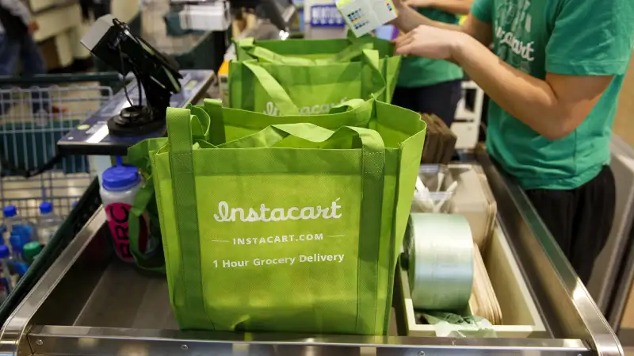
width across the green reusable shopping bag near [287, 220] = 1 ft
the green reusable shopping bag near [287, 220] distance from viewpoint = 4 ft
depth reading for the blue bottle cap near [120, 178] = 5 ft
